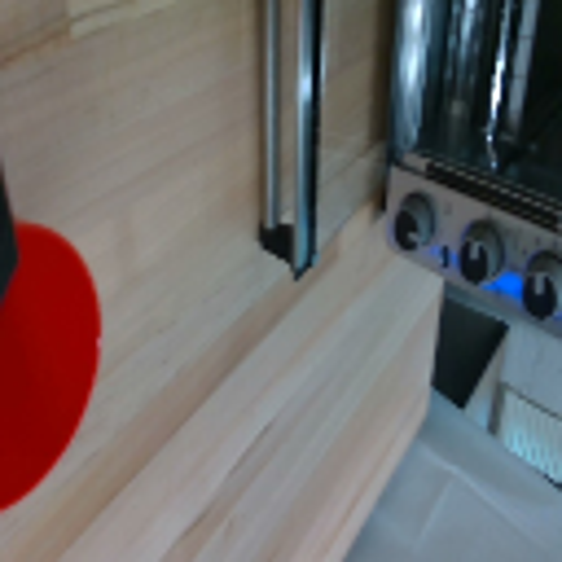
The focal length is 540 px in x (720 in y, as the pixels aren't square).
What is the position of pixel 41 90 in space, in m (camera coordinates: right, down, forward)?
(-0.115, -0.068, 0.263)

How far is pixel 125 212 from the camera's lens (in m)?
0.319

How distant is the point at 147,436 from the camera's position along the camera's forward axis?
0.379m

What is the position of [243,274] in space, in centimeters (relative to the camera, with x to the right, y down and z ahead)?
(-3.0, -0.3, 42.5)

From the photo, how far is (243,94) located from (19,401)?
0.218 metres

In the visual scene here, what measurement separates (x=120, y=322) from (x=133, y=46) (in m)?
0.123

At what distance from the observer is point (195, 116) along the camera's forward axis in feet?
1.132

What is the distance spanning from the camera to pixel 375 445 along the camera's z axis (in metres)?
0.752

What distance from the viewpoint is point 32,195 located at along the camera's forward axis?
0.272 m

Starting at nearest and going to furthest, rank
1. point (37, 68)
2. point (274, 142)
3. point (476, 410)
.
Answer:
point (37, 68) < point (274, 142) < point (476, 410)

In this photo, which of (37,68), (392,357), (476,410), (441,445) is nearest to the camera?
(37,68)

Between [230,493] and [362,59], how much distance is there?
1.023ft

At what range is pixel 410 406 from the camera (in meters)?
0.833

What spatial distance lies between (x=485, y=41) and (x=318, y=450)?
36.7 centimetres

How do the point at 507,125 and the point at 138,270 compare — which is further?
the point at 507,125

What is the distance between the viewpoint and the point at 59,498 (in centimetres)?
33.0

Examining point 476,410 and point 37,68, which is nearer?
point 37,68

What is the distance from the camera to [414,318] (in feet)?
2.492

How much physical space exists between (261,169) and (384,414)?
0.429 meters

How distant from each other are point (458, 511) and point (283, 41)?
2.281 ft

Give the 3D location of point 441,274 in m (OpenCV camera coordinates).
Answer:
(0.159, -0.004, 0.541)

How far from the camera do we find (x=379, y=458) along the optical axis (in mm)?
777

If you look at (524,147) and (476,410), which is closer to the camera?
(524,147)
